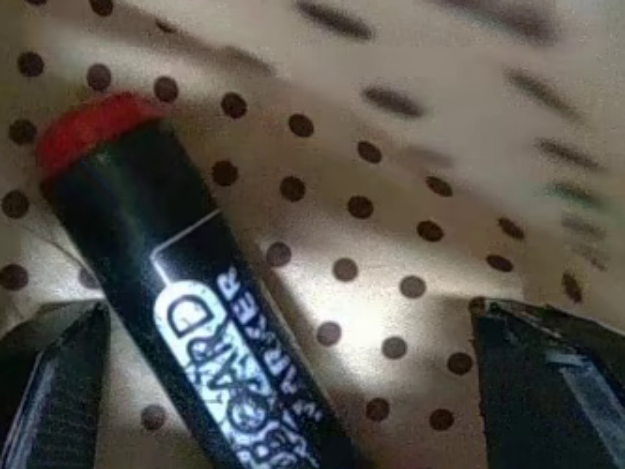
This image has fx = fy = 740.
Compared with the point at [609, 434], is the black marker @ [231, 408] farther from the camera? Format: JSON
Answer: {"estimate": true}
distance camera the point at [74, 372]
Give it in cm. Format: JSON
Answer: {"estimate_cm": 8.4}
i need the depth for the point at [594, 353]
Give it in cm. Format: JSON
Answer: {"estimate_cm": 8.1}
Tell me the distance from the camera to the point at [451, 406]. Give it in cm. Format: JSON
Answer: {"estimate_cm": 11.2}
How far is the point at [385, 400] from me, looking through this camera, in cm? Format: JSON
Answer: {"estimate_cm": 11.1}
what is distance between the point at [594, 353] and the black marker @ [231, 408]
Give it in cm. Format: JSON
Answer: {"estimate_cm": 4.2}
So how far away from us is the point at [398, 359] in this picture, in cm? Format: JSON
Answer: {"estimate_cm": 11.2}
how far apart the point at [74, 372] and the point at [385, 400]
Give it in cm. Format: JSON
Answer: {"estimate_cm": 4.8}
